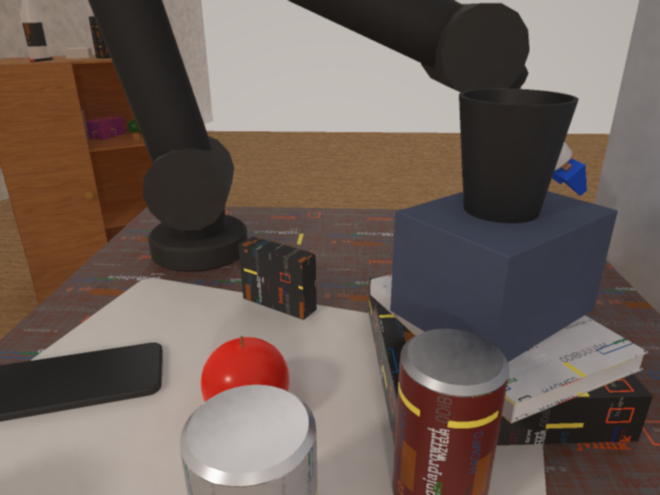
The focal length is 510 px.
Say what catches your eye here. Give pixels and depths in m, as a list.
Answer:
- can [448, 413]: 0.297 m
- cup [511, 149]: 0.374 m
- box [279, 276]: 0.575 m

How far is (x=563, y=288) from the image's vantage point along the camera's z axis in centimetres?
41.7

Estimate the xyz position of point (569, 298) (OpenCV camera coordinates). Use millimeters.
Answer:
(201, 43, 431)

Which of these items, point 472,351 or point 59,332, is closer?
point 472,351

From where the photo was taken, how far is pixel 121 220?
197.2 centimetres

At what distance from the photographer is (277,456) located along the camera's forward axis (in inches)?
10.30

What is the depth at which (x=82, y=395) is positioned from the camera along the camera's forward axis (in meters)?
0.46

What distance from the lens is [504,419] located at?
0.40 m

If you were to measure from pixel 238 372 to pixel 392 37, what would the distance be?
432mm

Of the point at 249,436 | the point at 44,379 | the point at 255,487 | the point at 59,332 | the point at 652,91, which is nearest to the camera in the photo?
the point at 255,487

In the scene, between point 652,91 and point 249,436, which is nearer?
point 249,436

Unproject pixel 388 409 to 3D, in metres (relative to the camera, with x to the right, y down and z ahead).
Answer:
(0.050, 0.139, 0.441)

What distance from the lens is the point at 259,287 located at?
1.967 ft

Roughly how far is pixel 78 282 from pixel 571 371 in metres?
0.58

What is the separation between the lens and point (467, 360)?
1.027 ft

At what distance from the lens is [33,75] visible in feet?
5.33

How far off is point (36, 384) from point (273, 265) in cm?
25.2

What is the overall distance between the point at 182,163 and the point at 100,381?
0.925 feet
